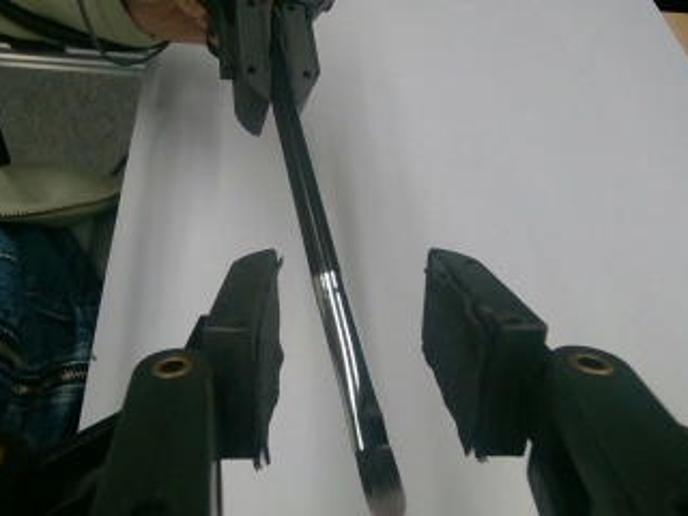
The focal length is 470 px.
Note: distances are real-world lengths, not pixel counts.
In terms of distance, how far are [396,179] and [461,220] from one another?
53mm

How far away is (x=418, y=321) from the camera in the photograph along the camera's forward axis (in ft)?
0.927

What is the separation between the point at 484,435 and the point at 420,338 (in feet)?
0.655

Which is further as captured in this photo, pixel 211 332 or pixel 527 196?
pixel 527 196

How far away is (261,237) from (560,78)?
31.1cm

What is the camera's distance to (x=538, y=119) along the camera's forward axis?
0.392m

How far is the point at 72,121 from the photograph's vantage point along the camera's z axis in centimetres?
117.6

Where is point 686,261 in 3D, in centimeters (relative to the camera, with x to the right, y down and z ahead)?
(24.0, 0.2, 34.5)

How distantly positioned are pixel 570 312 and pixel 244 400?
11.13 inches

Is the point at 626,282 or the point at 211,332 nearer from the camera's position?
the point at 211,332

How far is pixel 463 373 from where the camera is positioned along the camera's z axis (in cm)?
8.3

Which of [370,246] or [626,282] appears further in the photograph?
[626,282]

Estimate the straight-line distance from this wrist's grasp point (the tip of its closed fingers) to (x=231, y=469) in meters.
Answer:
0.157

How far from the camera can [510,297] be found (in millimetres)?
81

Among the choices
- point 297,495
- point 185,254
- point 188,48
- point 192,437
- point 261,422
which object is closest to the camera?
point 192,437

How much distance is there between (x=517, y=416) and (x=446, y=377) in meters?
0.016

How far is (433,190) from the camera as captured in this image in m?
0.335

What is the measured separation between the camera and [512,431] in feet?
0.259

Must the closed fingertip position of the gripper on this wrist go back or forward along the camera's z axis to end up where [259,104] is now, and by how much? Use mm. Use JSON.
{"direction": "forward", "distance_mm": 38}

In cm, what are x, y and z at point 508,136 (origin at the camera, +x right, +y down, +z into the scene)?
(12.8, -9.5, 37.5)

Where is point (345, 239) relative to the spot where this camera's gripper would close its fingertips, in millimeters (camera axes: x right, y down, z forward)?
(-1, -18, 187)

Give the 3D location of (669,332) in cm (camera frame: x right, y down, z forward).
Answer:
(20.8, 4.8, 31.3)

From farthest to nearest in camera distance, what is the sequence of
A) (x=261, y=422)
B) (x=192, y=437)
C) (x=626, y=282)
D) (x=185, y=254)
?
1. (x=626, y=282)
2. (x=185, y=254)
3. (x=261, y=422)
4. (x=192, y=437)

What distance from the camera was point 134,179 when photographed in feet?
0.956

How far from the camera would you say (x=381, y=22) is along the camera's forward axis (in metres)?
0.418

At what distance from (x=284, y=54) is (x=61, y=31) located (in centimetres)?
23.0

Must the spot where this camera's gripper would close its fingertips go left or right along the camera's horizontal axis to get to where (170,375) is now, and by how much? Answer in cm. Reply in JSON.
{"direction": "left", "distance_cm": 2.6}
